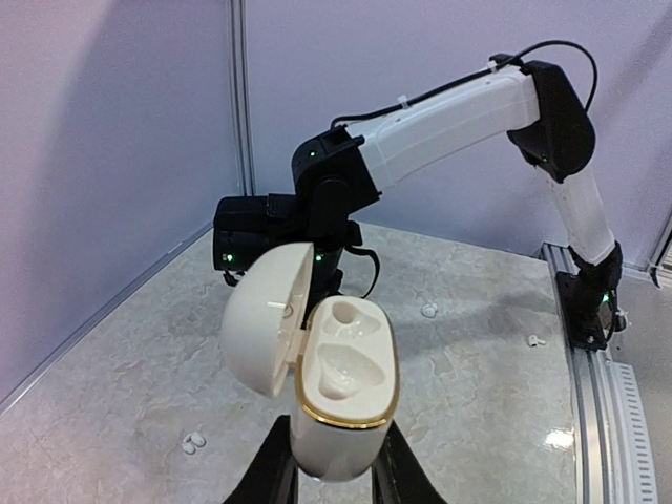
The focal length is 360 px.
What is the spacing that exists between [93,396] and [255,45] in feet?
2.477

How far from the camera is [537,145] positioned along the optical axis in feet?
1.044

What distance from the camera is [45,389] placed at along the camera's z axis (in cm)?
36.5

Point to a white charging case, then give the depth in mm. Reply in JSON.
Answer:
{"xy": [341, 390], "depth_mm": 70}

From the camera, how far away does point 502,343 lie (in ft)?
1.549

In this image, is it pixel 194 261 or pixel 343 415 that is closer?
pixel 343 415

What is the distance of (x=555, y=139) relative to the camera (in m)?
0.290

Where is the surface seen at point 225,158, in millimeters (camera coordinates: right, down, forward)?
(-257, -212, 806)

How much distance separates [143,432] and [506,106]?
1.693 ft

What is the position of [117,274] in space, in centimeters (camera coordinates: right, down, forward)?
(-38.6, 4.9, 55.8)

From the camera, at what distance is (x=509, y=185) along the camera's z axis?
680 millimetres

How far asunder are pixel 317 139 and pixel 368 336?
27.0cm

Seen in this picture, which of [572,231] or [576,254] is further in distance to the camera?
[576,254]

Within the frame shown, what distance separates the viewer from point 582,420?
34.7 cm

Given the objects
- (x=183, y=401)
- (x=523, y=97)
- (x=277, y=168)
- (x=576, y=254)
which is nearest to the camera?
(x=523, y=97)

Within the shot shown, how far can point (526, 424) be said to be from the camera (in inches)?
14.02

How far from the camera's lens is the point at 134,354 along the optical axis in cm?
44.2

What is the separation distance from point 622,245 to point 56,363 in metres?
1.104
